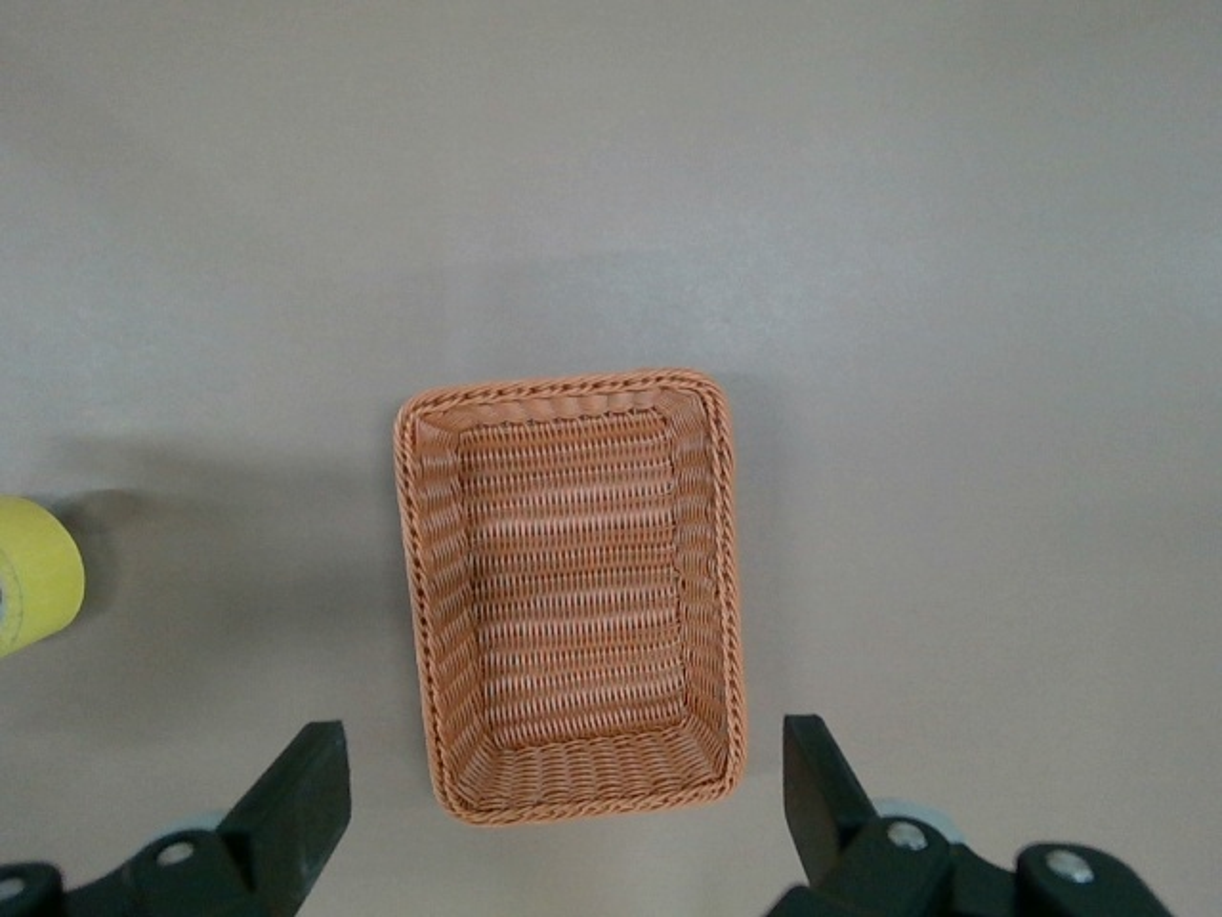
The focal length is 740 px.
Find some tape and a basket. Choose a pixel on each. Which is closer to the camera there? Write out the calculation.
Tape: at (41, 558), depth ≈ 52.3 cm
Basket: at (566, 505), depth ≈ 60.0 cm
Depths: 52.3 < 60.0
Closer to the camera: tape
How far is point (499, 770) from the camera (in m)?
0.613
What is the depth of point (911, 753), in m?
0.642
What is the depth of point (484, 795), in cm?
58.8
